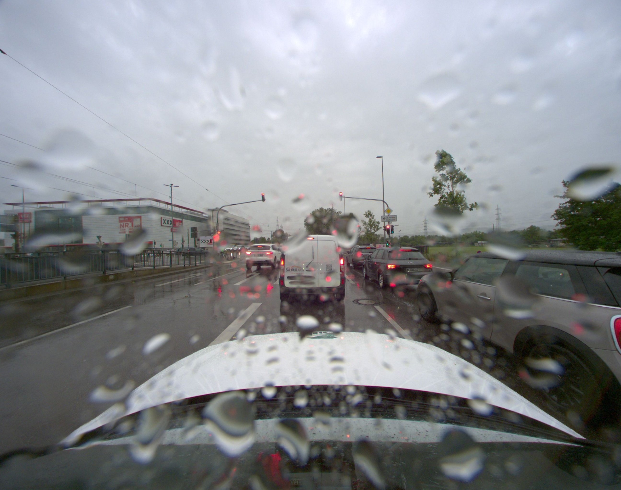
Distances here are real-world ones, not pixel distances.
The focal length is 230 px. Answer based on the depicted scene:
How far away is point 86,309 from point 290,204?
8.81 metres

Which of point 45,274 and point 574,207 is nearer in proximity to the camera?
point 45,274

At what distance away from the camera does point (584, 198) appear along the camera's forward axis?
96.7 ft

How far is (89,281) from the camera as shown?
848 cm

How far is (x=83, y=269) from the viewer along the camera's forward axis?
8498 mm

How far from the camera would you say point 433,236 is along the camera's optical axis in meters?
21.7

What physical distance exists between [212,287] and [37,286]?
1603 centimetres

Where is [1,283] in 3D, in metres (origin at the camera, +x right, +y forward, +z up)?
(-8.45, 6.27, -1.08)

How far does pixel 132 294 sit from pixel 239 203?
14005mm

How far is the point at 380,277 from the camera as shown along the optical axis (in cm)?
797

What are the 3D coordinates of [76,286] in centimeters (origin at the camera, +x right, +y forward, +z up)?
(-824, 803, -147)

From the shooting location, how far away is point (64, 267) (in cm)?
780

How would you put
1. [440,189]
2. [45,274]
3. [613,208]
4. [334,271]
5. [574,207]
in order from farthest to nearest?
[574,207]
[613,208]
[440,189]
[45,274]
[334,271]

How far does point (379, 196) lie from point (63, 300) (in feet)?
72.6

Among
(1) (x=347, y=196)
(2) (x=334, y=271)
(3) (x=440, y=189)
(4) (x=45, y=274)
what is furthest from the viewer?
(1) (x=347, y=196)

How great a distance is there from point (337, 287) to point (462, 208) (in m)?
15.3

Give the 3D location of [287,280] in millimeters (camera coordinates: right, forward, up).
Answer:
(-685, 5868, -924)

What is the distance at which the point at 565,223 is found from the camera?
31336mm

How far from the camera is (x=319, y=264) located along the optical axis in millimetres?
5877

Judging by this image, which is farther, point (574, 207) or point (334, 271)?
point (574, 207)

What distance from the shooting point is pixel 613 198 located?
2712cm

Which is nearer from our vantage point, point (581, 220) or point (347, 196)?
point (347, 196)

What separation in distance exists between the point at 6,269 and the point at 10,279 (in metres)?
0.32
